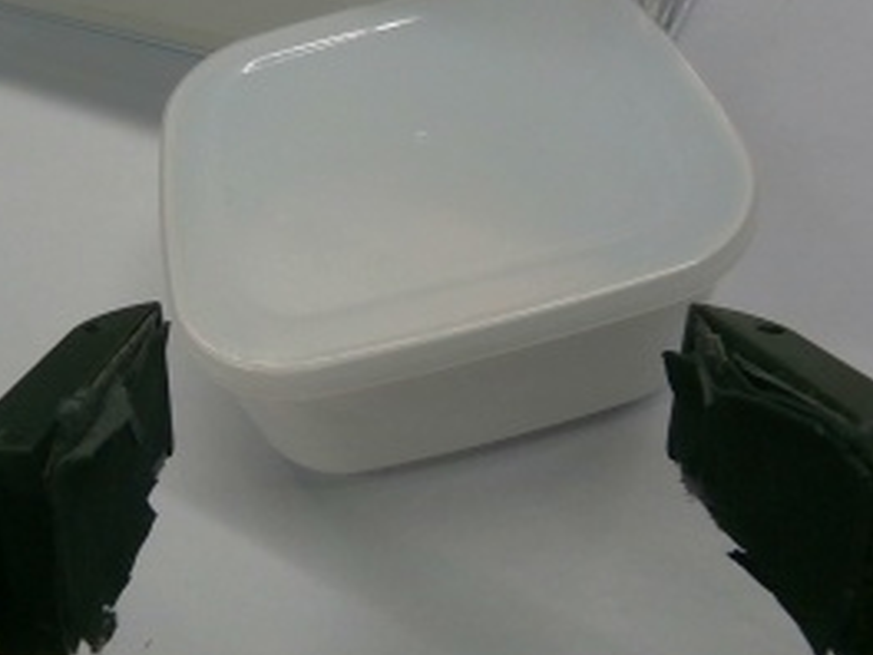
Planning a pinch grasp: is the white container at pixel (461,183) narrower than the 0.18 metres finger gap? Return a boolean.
true

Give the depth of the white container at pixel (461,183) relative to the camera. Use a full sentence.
Seen from the camera, the white container at pixel (461,183) lies at a depth of 15.4 centimetres.

